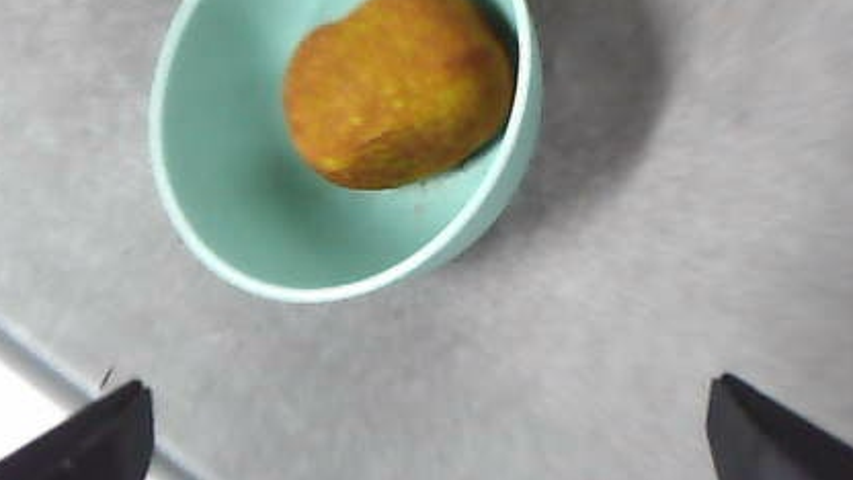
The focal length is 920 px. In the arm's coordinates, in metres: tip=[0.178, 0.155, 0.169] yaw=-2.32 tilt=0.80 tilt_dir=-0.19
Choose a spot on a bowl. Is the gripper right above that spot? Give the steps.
Bowl: pixel (283, 234)
Spot straight below the gripper: (686, 435)
Error right in the image ≈ -0.109 m
Error up in the image ≈ 0.057 m
Image right, in the arm's axes = (cos(yaw), sin(yaw)) = (cos(-2.32), sin(-2.32)) = (-0.681, -0.732)
Image up, in the arm's axes = (-sin(yaw), cos(yaw)) = (0.732, -0.681)
Move = error right × image right + error up × image up = -0.109 × (-0.681, -0.732) + 0.057 × (0.732, -0.681) = (0.116, 0.041) m
New position = tip + move = (0.178, 0.155) + (0.116, 0.041) = (0.294, 0.196) m
Length of the move = √(0.116² + 0.041²) = 0.123 m
Lined up (within 0.02 m)? 0.123 ≥ 0.02, so no
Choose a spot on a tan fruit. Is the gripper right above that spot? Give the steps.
Tan fruit: pixel (398, 87)
Spot straight below the gripper: (686, 435)
Error right in the image ≈ -0.062 m
Error up in the image ≈ 0.091 m
Image right, in the arm's axes = (cos(yaw), sin(yaw)) = (cos(-2.32), sin(-2.32)) = (-0.681, -0.732)
Image up, in the arm's axes = (-sin(yaw), cos(yaw)) = (0.732, -0.681)
Move = error right × image right + error up × image up = -0.062 × (-0.681, -0.732) + 0.091 × (0.732, -0.681) = (0.109, -0.017) m
New position = tip + move = (0.178, 0.155) + (0.109, -0.017) = (0.287, 0.138) m
Length of the move = √(0.109² + (-0.017)²) = 0.110 m
Lined up (within 0.02 m)? 0.110 ≥ 0.02, so no
